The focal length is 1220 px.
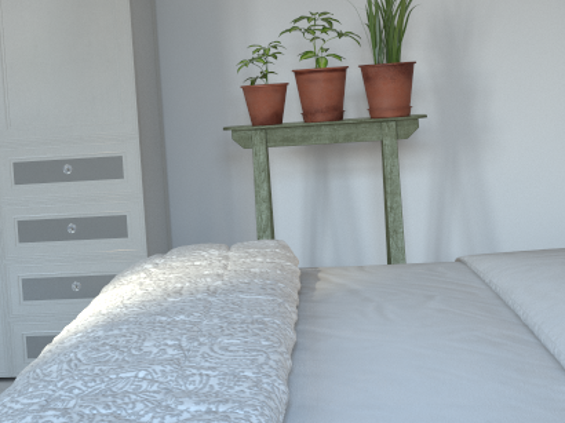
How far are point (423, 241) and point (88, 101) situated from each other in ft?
4.72

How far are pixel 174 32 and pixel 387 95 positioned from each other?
37.6 inches

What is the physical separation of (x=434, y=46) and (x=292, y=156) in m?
0.65

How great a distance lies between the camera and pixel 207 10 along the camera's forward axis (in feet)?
14.9

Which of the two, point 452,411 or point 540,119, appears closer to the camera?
point 452,411

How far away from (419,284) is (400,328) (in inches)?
17.0

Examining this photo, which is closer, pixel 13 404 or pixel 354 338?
pixel 13 404

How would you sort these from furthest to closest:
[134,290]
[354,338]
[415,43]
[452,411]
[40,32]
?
[415,43], [40,32], [134,290], [354,338], [452,411]

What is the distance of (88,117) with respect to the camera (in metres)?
3.86

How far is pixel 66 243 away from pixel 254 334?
7.67 feet

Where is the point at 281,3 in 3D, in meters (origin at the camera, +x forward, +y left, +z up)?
(4.53, 0.00, 0.77)

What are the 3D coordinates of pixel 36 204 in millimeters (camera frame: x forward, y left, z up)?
(3889, 791, 20)

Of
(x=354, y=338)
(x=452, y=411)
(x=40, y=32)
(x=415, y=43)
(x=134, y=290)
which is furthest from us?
(x=415, y=43)

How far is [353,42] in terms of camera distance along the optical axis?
14.9 ft

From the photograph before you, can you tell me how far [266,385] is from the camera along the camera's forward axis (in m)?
1.45

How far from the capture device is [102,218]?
3894 millimetres

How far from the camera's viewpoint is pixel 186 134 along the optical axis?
459 cm

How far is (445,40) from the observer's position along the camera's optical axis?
4525 millimetres

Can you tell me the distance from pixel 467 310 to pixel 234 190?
104 inches

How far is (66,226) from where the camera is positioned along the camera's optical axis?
390 centimetres

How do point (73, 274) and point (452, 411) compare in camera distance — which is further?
point (73, 274)

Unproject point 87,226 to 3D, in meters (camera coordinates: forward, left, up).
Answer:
(3.90, 0.63, -0.05)

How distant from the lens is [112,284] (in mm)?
2328
